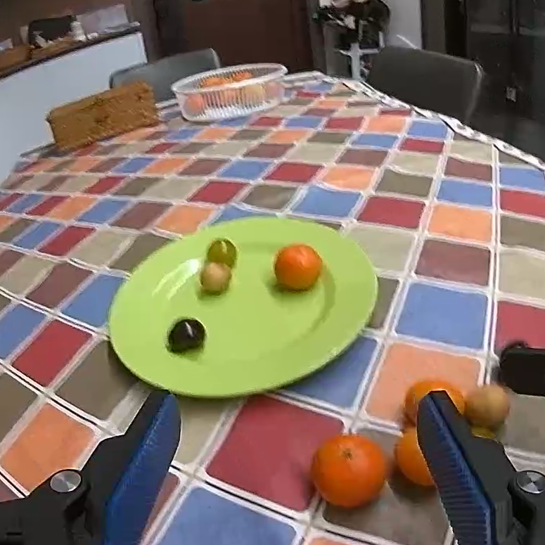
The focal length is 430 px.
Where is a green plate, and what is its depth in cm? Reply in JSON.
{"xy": [304, 342], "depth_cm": 30.5}
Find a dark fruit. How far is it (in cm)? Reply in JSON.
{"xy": [187, 335], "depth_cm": 30.8}
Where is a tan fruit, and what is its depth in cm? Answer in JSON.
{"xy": [487, 406], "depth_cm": 23.2}
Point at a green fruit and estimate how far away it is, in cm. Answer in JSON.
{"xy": [221, 250], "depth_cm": 39.1}
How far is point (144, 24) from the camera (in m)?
1.78
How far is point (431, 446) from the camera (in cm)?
10.2
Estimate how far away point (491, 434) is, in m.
0.23
